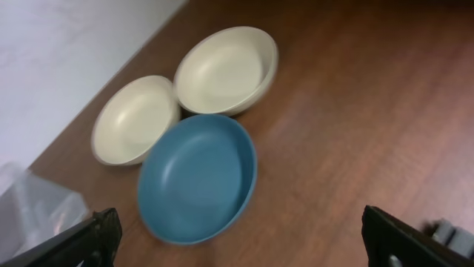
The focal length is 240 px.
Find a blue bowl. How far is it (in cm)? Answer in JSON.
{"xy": [198, 174], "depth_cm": 40.8}
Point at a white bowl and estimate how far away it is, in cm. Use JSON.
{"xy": [226, 71], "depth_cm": 49.5}
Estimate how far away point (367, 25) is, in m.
0.424
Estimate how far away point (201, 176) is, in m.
0.404
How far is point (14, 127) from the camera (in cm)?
57.1
